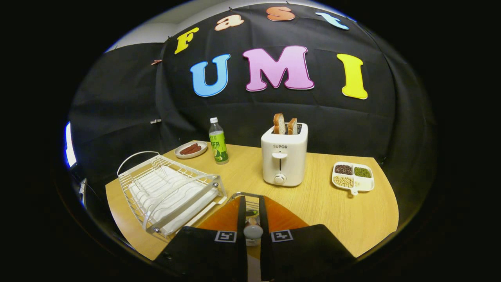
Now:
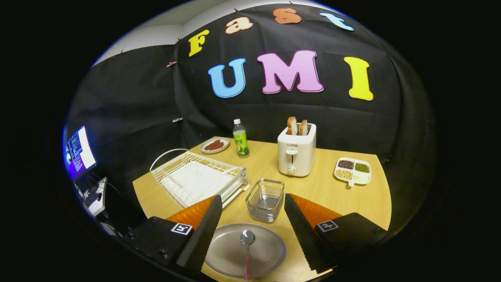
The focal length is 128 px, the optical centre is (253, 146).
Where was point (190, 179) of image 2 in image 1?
[159, 187]
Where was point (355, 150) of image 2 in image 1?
[350, 154]
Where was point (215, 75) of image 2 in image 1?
[197, 72]
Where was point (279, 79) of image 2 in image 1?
[265, 76]
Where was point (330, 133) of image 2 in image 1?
[322, 135]
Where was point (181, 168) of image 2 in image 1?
[151, 173]
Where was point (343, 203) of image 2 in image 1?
[347, 216]
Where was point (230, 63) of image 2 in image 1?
[214, 60]
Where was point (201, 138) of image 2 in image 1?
[179, 141]
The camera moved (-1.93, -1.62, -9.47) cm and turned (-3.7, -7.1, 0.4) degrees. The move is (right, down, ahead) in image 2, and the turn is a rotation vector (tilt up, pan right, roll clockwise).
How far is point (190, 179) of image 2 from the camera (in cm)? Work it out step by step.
Same point in image 1: (159, 187)
Lens distortion: too large to triangulate
Estimated depth: about 47.9 cm
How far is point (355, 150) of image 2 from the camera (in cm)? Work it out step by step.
Same point in image 1: (350, 154)
Lens distortion: too large to triangulate
Estimated depth: about 57.9 cm
